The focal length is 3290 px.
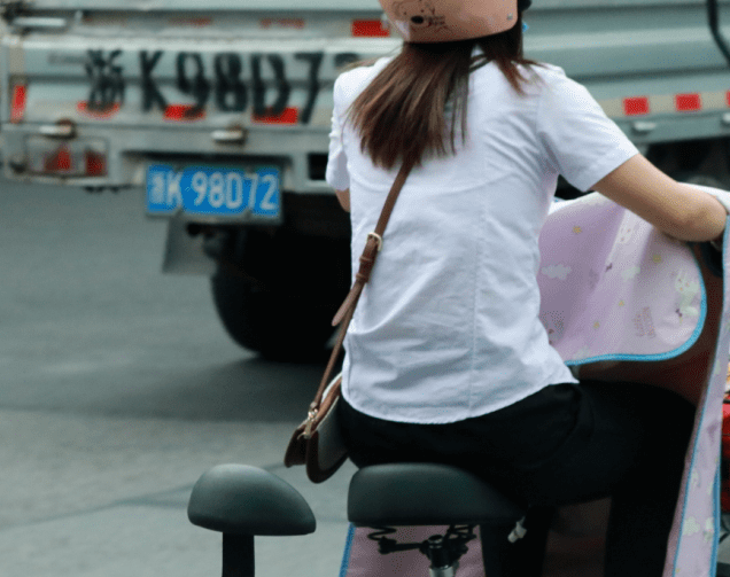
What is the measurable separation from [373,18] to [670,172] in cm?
183

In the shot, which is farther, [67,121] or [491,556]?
[67,121]

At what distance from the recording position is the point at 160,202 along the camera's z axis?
38.2 ft

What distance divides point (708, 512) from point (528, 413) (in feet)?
1.41

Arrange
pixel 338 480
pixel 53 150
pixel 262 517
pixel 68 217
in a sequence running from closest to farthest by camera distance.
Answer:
1. pixel 262 517
2. pixel 338 480
3. pixel 53 150
4. pixel 68 217

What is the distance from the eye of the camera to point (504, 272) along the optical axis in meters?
5.03

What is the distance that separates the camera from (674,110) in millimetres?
11890

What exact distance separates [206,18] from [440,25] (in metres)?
6.66

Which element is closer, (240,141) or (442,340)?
(442,340)

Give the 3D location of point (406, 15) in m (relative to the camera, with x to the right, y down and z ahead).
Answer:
(0.06, -0.42, 5.04)

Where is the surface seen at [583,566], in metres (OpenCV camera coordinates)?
(0.39, 0.49, 5.86)

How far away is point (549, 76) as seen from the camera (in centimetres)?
506

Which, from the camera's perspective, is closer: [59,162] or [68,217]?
[59,162]

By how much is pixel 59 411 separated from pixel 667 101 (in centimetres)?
247

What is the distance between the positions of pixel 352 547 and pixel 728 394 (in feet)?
2.62

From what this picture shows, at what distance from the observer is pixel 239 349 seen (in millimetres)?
13844

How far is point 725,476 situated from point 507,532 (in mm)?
424

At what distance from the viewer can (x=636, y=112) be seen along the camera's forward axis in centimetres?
1165

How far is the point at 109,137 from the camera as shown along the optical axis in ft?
38.6

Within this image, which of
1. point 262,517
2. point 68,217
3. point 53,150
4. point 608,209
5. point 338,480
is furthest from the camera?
point 68,217

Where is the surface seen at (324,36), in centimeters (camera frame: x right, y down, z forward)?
(-14, -86, 1114)

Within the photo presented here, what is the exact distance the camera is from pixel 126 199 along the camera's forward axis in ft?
70.4

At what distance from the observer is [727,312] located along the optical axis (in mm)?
5167
